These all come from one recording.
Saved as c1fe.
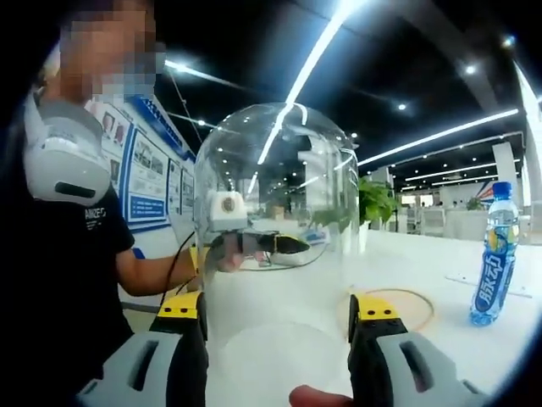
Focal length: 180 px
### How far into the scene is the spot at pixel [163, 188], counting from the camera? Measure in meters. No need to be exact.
2.5

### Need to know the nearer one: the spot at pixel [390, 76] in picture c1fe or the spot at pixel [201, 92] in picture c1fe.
spot at pixel [390, 76] in picture c1fe

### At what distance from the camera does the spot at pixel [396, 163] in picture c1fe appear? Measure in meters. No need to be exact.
4.3

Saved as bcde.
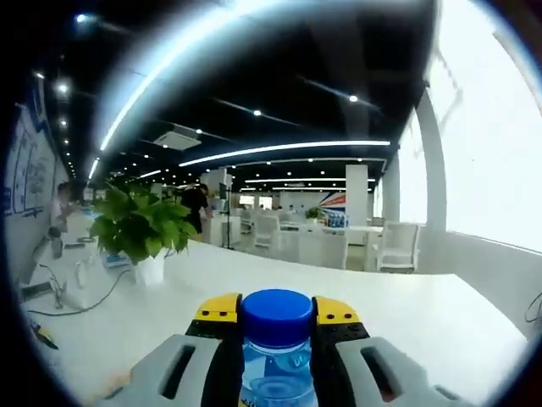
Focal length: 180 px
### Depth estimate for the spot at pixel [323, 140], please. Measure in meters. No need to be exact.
3.8

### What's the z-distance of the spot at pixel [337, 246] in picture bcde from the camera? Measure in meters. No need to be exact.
0.9

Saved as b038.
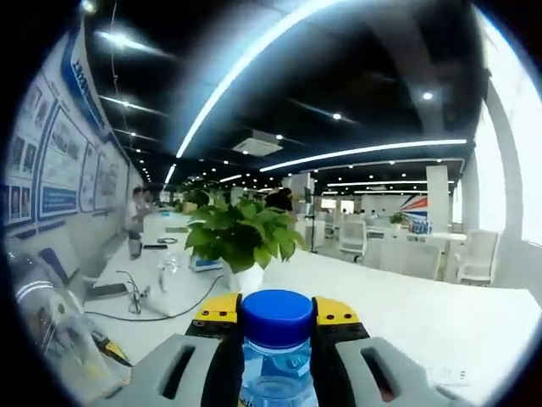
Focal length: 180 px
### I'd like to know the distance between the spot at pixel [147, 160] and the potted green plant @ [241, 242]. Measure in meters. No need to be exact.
6.0

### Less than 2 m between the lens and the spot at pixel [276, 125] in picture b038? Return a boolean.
False

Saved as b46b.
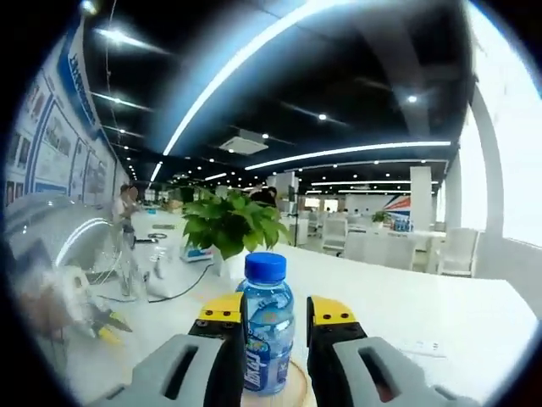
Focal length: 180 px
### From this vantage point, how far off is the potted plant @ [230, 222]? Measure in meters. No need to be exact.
0.5

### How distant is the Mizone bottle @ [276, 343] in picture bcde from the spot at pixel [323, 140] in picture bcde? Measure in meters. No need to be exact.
4.1

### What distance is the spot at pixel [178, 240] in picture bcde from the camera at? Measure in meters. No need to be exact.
0.5

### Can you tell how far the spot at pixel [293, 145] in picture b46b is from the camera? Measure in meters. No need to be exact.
4.1

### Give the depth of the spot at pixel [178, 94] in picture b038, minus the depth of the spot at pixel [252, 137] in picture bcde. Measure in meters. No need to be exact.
-1.6

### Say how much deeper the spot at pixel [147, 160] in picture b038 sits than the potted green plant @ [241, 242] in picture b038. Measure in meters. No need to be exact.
4.0

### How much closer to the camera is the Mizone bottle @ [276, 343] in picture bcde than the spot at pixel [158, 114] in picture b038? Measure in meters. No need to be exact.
2.5

